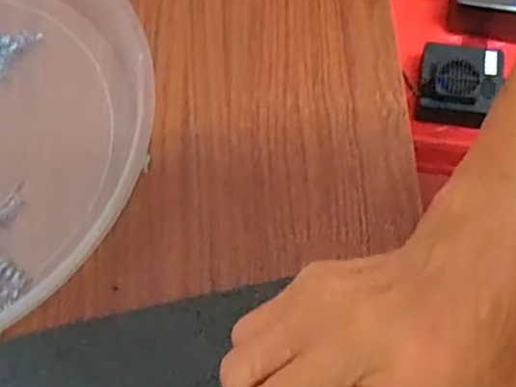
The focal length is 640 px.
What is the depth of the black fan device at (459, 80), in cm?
59.5
